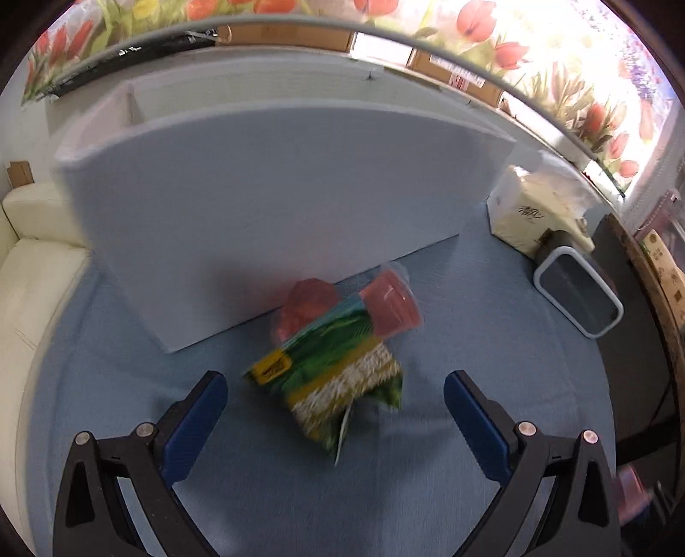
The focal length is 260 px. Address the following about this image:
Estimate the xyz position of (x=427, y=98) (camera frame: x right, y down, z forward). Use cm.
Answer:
(9.5, -21.0, 20.9)

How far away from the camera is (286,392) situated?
0.355 feet

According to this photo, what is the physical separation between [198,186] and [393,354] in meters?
0.139

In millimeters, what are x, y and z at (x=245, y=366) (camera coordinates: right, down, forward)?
(-51, 39, 136)

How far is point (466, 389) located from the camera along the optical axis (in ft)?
0.295

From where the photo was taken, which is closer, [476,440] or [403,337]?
[476,440]

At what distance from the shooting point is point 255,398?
127mm

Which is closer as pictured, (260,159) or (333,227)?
(260,159)

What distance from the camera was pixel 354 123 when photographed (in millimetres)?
81

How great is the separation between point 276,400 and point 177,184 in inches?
4.40

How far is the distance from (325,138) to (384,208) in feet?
0.217

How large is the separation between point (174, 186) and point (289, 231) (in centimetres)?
5.6

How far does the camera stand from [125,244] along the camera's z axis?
65mm

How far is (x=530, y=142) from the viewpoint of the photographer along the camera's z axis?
30.5cm

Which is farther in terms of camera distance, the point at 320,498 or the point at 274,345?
the point at 274,345

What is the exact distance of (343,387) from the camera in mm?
108

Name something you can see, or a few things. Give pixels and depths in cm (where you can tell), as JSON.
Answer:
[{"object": "cream sofa", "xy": [26, 274]}, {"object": "green snack bag", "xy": [334, 377], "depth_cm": 11.0}, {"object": "white box", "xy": [274, 206], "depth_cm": 9.4}]

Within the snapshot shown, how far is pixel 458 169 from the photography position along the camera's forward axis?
0.148 metres
